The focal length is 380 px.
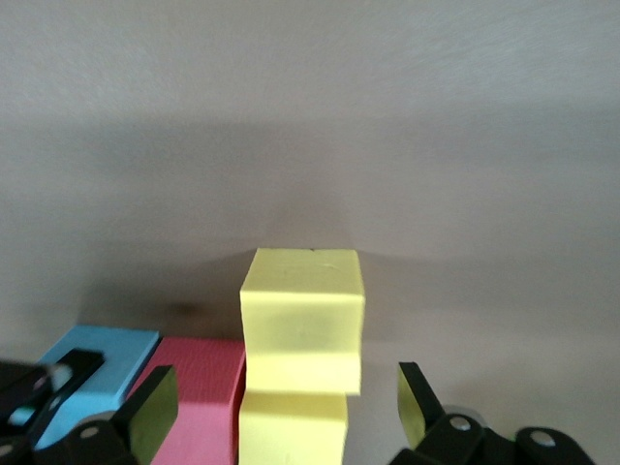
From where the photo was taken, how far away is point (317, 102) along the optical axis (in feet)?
0.680

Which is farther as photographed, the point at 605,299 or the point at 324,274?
the point at 605,299

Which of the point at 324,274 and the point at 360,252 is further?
the point at 360,252

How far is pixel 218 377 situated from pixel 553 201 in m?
0.226

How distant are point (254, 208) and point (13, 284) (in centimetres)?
17.6

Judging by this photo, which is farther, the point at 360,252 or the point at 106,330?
the point at 106,330

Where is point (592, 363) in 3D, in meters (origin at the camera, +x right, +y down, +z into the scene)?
(0.197, 0.091, 0.261)

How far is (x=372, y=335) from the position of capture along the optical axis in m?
0.257

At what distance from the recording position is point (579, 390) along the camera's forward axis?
0.269 m

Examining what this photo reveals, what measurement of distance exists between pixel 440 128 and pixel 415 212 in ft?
0.166

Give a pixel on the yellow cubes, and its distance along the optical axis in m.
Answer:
(303, 319), 0.184 m

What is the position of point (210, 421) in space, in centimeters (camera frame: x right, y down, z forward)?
(-5.4, 10.0, 19.9)

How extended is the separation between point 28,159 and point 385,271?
228mm

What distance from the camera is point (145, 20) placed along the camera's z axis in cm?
19.5

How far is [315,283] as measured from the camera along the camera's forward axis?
19.2cm

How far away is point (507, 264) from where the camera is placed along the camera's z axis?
0.779 feet

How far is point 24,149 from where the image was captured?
220 millimetres

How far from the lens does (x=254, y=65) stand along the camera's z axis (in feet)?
0.662
